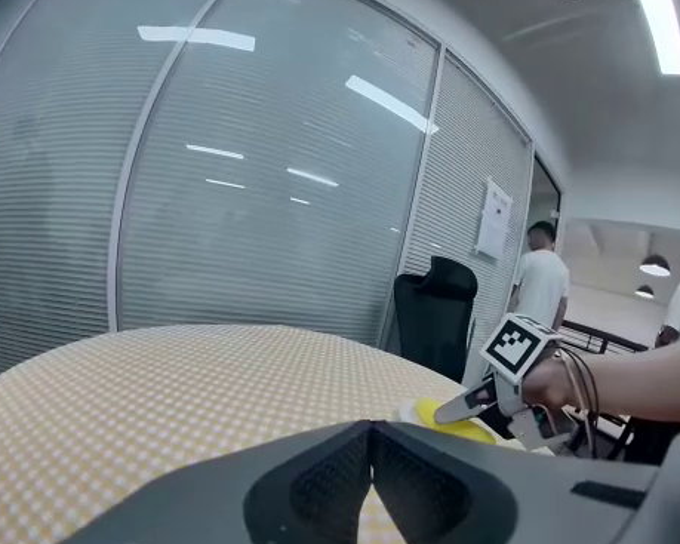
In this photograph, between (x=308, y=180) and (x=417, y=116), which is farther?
(x=417, y=116)

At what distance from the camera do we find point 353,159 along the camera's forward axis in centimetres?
85.8

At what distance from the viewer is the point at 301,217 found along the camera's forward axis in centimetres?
80.8

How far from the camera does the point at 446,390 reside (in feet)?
1.437

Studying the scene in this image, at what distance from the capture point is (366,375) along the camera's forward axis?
1.531 feet

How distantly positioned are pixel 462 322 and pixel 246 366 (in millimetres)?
981

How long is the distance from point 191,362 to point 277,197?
57.9 cm

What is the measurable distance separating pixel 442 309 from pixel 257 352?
0.785 meters

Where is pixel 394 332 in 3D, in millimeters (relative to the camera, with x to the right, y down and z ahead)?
(258, 284, 1004)

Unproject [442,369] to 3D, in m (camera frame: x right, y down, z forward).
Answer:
(0.473, 0.445, 0.902)

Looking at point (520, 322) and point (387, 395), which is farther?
point (387, 395)

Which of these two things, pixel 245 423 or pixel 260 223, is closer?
pixel 245 423

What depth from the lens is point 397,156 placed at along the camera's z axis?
0.931 m

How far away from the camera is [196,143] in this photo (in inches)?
25.31

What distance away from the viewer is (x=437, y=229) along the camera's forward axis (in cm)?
105.7

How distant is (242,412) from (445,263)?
0.884 meters

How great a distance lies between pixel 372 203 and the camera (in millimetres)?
911

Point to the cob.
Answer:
(470, 432)
